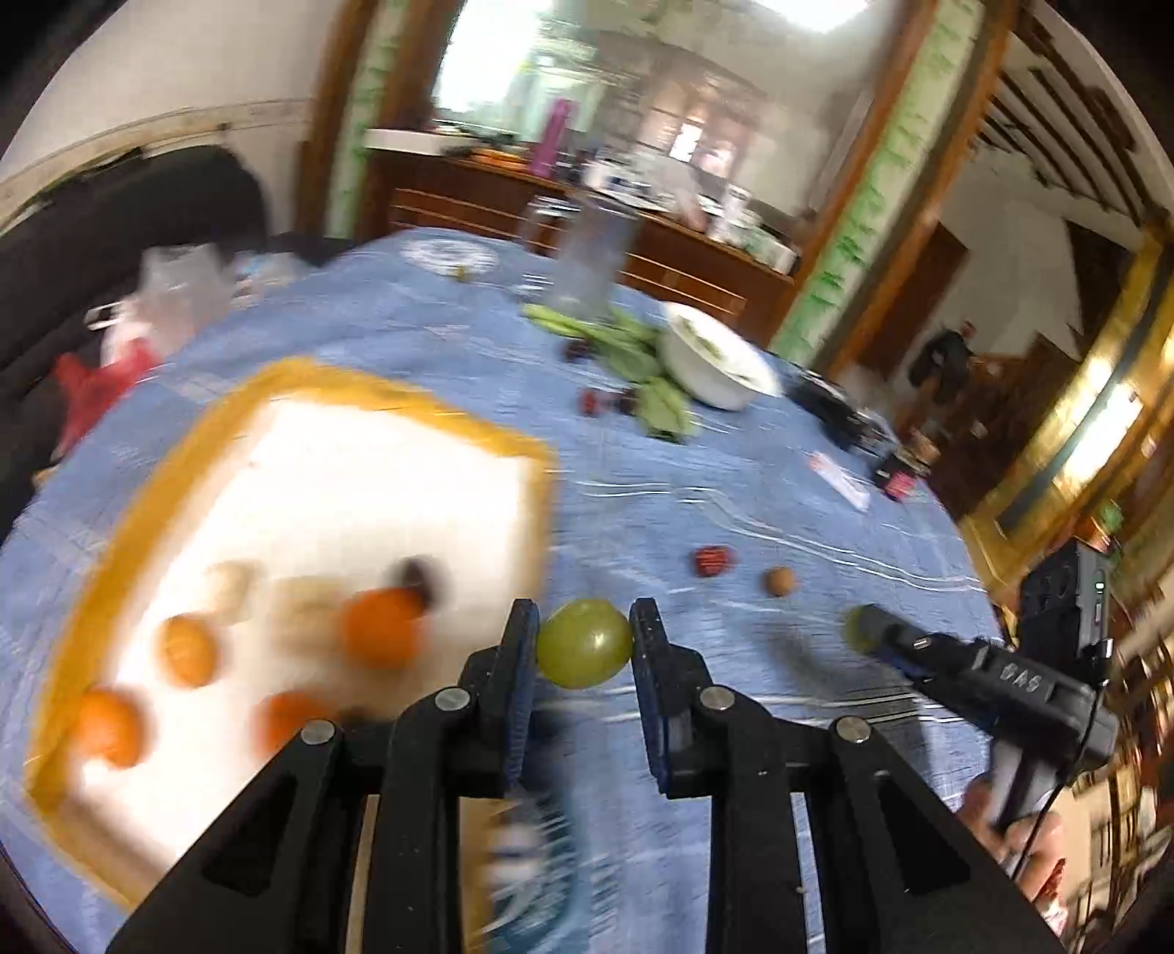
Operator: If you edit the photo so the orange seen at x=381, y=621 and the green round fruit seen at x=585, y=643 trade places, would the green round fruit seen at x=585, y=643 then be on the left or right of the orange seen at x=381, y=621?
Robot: Left
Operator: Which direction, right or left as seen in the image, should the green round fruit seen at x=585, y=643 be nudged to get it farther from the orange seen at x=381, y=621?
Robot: Right
